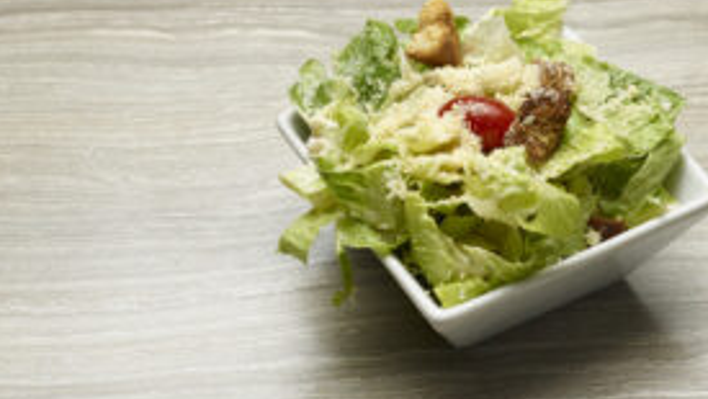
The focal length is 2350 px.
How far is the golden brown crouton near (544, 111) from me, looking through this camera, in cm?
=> It's roughly 85.5 centimeters from the lens.
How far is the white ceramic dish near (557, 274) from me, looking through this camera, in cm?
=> It's roughly 85.2 centimeters from the lens.
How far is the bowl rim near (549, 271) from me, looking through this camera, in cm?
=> It's roughly 84.9 centimeters from the lens.
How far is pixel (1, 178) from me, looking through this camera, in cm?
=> It's roughly 95.5 centimeters from the lens.
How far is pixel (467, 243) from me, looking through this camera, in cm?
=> It's roughly 85.4 centimeters from the lens.
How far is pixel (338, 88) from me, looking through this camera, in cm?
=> It's roughly 89.0 centimeters from the lens.
